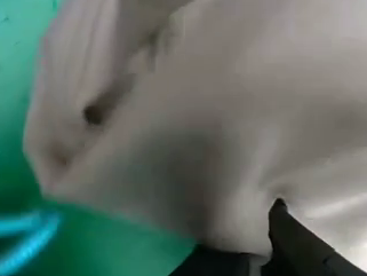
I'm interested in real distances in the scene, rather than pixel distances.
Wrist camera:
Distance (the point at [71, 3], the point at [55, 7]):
0.2 in
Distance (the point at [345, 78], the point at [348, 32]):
0.7 in
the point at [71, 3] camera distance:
5.2 in
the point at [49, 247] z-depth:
5.5 in
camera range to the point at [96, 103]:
5.1 in
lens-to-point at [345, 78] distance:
5.4 in
